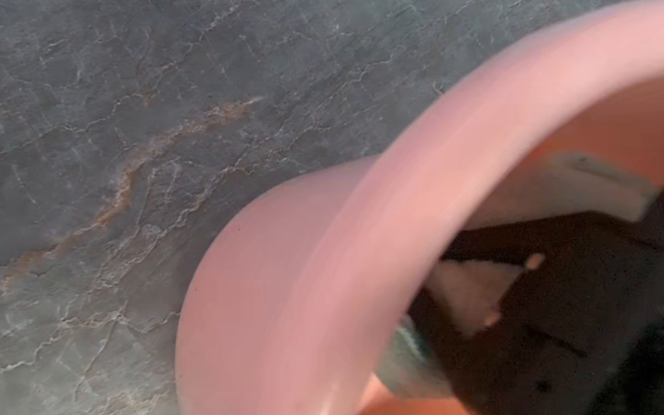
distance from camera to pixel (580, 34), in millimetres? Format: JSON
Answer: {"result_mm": 82}
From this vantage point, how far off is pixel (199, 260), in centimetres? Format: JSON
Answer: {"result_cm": 25.8}
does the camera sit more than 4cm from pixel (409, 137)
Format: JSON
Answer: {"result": true}
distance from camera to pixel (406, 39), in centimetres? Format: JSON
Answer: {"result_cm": 34.5}
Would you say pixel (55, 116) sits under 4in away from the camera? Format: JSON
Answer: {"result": false}
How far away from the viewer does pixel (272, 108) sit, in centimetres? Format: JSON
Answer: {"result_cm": 29.3}
